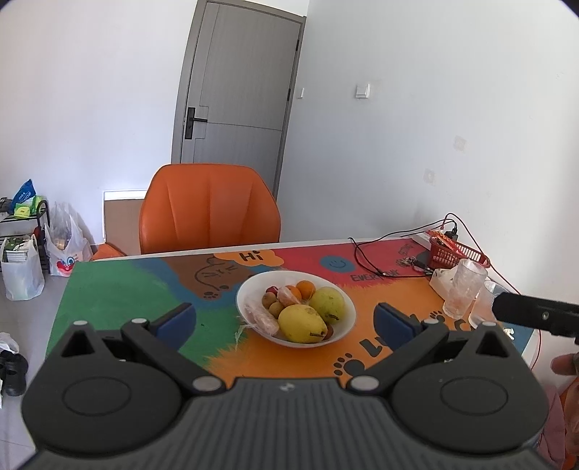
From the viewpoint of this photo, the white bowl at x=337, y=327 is 0.418 m away.
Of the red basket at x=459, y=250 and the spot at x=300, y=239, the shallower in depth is the red basket at x=459, y=250.
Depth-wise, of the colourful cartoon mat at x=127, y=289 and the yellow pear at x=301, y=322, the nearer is the yellow pear.
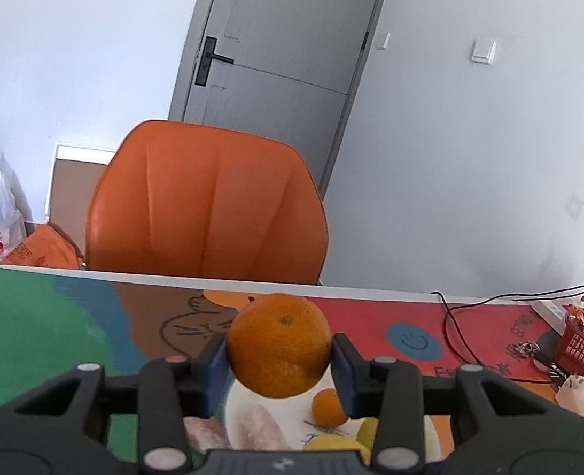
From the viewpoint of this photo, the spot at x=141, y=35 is 1.517 m away.
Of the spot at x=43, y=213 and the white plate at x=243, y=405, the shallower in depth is the white plate at x=243, y=405.
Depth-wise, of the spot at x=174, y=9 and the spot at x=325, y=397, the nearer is the spot at x=325, y=397.
